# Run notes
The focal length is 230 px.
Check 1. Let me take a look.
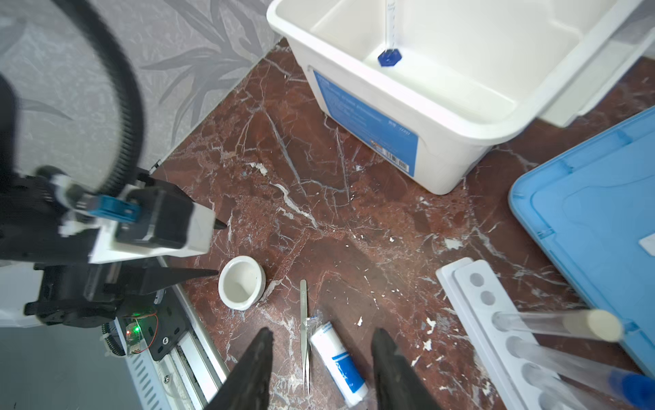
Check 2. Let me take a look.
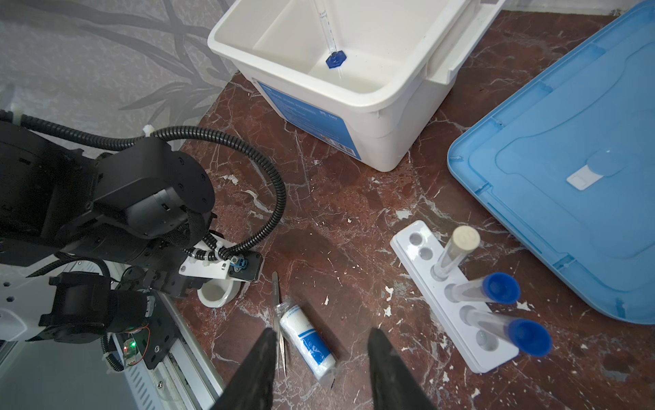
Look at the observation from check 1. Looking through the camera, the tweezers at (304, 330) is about 316 millimetres away.
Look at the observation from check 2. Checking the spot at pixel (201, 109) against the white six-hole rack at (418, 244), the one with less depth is the white six-hole rack at (418, 244).
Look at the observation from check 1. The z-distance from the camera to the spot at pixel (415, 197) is 345 millimetres.
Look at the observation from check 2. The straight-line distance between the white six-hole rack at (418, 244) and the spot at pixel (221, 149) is 452 millimetres.
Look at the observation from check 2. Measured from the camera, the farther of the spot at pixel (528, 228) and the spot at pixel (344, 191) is the spot at pixel (344, 191).
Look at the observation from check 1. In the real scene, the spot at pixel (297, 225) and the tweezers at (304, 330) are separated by 145 millimetres, point to point.
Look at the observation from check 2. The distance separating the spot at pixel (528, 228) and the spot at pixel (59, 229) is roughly 441 millimetres.
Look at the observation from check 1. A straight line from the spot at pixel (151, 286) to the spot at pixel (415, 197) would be 331 millimetres long.
